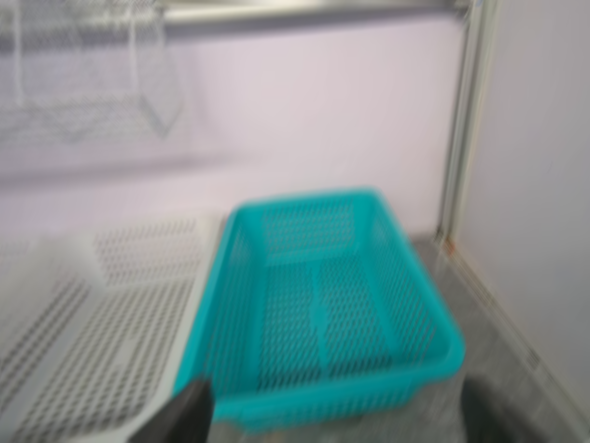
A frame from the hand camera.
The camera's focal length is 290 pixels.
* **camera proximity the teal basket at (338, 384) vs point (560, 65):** the teal basket at (338, 384)
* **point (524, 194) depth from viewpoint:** 37.2 cm
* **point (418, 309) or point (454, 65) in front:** point (418, 309)
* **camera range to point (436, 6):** 42.2 cm
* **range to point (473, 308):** 40.2 cm
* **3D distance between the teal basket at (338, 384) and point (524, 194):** 35.5 cm
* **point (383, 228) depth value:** 44.4 cm
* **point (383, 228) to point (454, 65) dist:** 28.7 cm
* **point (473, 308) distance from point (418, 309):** 15.3 cm
